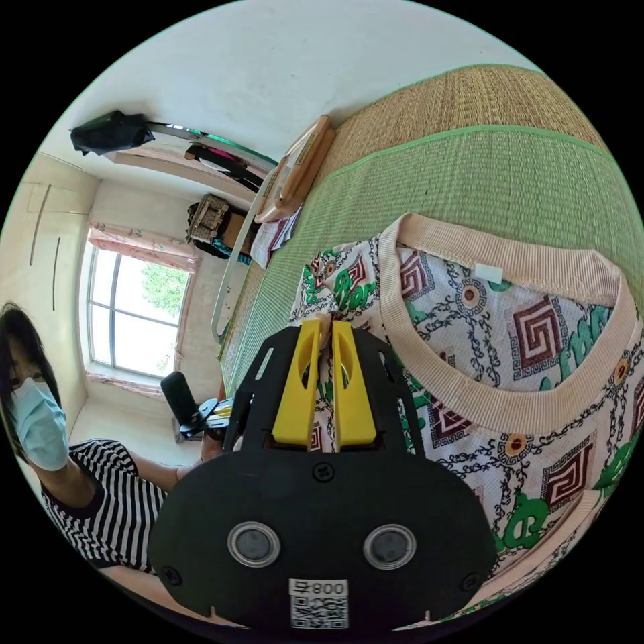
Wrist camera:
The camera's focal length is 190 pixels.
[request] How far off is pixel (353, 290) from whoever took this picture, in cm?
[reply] It's 19.3 centimetres away.
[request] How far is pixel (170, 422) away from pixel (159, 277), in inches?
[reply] My estimate is 100.4 inches.
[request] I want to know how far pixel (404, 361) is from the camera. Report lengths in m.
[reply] 0.132 metres from the camera.
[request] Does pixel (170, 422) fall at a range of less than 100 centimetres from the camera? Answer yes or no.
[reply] no
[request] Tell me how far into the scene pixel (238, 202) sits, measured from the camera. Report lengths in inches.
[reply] Its depth is about 58.7 inches.
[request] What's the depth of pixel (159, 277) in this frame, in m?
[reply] The camera is 2.100 metres from pixel (159, 277).
